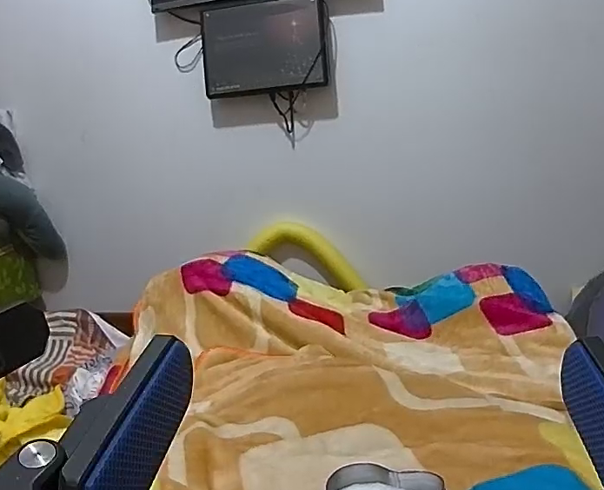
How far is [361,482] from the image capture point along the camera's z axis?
17.57 inches

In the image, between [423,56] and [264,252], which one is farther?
[264,252]

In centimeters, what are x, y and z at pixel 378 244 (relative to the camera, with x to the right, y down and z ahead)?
(24.9, -0.1, 175.1)

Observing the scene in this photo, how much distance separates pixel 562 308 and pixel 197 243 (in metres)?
1.29

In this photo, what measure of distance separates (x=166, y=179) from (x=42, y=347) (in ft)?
5.64

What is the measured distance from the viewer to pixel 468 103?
1.58m

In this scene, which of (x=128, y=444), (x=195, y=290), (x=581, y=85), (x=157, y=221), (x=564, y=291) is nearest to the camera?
(x=128, y=444)

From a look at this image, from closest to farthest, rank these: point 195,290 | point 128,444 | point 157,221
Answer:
point 128,444
point 195,290
point 157,221

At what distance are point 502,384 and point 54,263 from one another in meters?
1.80

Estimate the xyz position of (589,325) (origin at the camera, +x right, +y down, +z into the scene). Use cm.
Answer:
(86.9, 26.1, 146.5)

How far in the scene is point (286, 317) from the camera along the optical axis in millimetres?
884

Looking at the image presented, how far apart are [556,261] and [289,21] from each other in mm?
1170

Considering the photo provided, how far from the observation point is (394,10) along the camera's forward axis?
1.54m

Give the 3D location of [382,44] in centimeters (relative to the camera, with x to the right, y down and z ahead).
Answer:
(24.2, -62.0, 157.4)

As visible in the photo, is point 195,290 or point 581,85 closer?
point 195,290

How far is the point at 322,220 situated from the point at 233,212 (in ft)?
1.00

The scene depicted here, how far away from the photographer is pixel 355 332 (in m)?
0.94

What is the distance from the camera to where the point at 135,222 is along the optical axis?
73.92 inches

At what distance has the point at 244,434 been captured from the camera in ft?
1.84

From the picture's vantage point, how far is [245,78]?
1.60 m

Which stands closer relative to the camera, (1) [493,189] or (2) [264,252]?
(1) [493,189]

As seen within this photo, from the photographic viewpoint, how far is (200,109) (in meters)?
1.73

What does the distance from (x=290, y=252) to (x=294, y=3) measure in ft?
2.61
